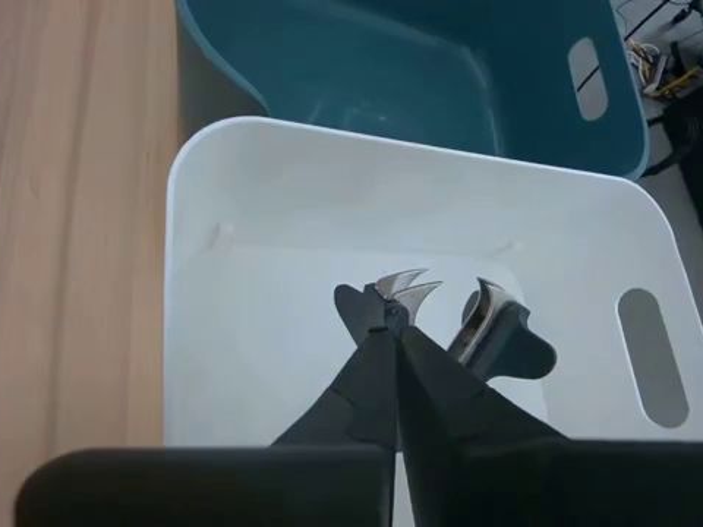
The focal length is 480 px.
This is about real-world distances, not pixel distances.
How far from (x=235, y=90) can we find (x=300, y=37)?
0.13m

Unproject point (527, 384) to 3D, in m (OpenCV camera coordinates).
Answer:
(0.088, 0.061, 0.237)

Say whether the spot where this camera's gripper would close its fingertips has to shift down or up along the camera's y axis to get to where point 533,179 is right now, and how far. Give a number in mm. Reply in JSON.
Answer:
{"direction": "up", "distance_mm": 51}

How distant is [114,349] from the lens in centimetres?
17.1

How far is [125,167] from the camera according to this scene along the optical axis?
19.3 cm

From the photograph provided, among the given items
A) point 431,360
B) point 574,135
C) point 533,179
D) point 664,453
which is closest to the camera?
point 664,453

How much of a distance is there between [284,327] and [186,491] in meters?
0.16

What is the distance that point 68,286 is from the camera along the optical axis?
0.17 meters

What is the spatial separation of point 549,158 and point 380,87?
0.321ft

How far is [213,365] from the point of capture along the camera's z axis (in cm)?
17.6

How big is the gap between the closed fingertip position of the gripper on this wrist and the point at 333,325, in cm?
9.4

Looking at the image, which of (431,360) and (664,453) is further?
(431,360)

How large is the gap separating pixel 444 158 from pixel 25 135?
158 mm

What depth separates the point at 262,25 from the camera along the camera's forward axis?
23.8 centimetres

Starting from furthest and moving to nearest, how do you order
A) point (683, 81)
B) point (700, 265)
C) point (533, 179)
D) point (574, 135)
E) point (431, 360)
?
point (683, 81) → point (700, 265) → point (574, 135) → point (533, 179) → point (431, 360)

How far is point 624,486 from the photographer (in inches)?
1.38

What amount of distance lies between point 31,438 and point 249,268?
0.307 ft

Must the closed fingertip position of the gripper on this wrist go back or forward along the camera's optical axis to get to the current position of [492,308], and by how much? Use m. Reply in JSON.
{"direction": "forward", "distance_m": 0.024}

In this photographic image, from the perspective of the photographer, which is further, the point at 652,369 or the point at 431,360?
the point at 652,369

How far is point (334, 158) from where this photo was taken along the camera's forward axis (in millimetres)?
146

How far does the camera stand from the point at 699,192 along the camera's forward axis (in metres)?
1.98

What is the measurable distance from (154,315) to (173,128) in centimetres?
8.3

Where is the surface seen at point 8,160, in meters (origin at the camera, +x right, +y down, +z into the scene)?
(-0.128, -0.038, 0.174)

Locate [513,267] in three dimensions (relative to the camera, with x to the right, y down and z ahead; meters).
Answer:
(0.085, 0.002, 0.249)

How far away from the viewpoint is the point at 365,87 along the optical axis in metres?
0.26

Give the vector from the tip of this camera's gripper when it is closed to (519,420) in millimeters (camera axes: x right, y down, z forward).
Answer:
(13, 2, -45)

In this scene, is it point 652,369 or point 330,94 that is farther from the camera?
point 330,94
